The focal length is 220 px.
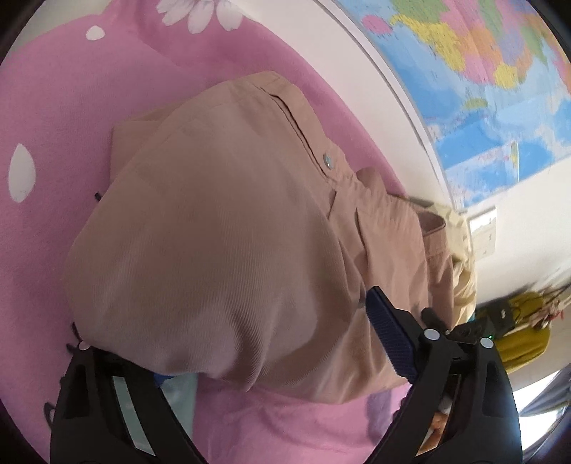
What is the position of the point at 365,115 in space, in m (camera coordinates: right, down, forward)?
(0.114, -0.163, 0.269)

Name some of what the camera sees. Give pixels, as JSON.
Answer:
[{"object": "bed", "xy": [293, 420]}]

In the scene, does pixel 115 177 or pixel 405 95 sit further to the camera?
pixel 405 95

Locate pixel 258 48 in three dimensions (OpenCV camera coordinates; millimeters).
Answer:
(-34, -218, 196)

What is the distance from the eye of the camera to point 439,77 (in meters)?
0.187

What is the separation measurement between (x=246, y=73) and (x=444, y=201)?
42.2 cm

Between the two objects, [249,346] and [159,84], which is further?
[159,84]

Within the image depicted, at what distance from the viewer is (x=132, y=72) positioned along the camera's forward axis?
109 mm

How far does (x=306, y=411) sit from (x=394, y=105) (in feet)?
1.193

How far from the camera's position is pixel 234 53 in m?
0.197

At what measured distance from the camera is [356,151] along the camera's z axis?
0.986 ft

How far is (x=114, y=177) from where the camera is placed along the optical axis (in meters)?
0.091

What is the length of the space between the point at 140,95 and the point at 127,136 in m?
0.045

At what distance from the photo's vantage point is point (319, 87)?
9.30 inches

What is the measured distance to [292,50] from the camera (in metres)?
0.203

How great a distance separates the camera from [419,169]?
0.320 meters

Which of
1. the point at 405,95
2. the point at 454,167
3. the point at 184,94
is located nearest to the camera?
the point at 184,94

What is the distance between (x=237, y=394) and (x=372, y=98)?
1.133ft
